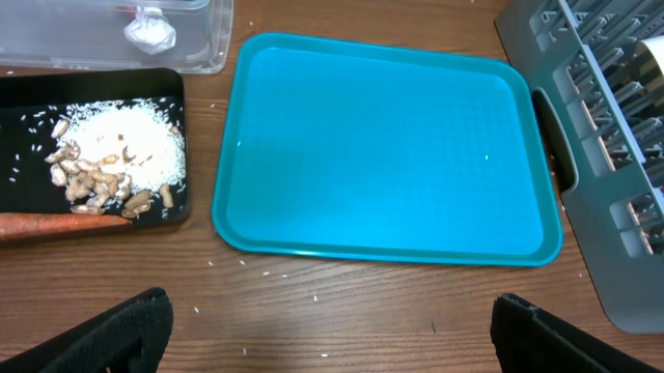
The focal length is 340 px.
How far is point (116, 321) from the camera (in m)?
0.072
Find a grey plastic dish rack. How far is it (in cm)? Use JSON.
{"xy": [571, 39], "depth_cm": 42.0}
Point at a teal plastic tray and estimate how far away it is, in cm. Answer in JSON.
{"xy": [384, 161], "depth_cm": 42.1}
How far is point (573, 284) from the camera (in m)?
0.399
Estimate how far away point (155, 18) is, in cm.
37.2
